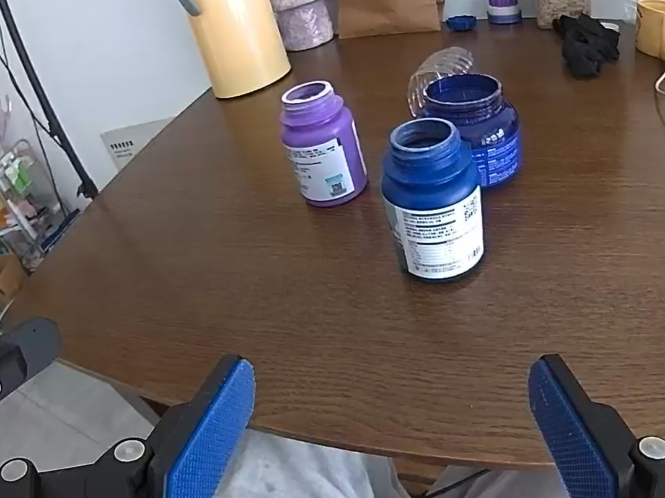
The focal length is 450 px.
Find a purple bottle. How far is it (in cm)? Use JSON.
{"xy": [324, 145], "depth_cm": 35.1}
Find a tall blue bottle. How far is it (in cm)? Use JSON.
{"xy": [436, 202], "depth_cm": 25.8}
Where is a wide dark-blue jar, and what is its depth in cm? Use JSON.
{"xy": [475, 130], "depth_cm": 32.8}
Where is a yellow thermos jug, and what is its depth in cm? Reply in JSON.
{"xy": [230, 11], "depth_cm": 58.5}
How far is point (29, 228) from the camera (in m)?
1.411
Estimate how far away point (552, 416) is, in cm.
9.4
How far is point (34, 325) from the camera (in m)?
0.120
